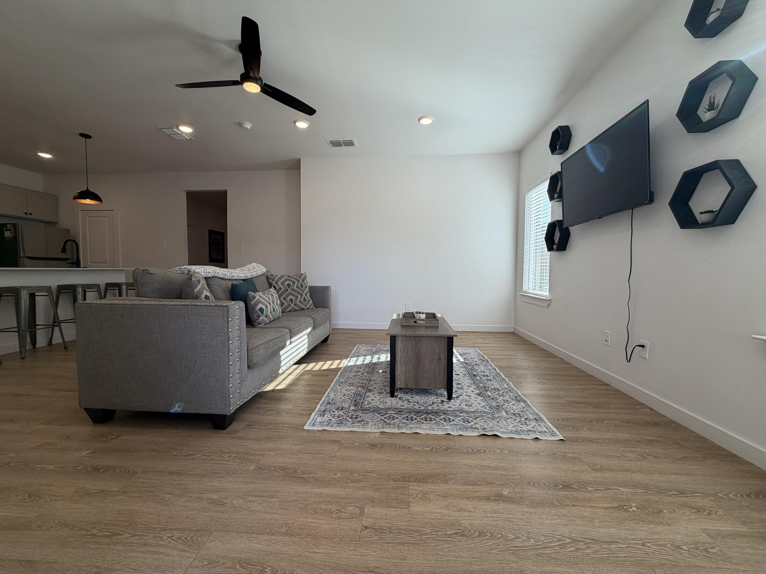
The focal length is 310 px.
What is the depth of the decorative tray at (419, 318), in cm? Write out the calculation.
Endpoints: (401, 318), (437, 318)
Actual size ≈ 33.3 cm
Apparent size = 437 - 401 = 36 px
Distance from the camera = focal length · actual size / apparent size = 310 · 33.3 / 36 = 286.8 cm
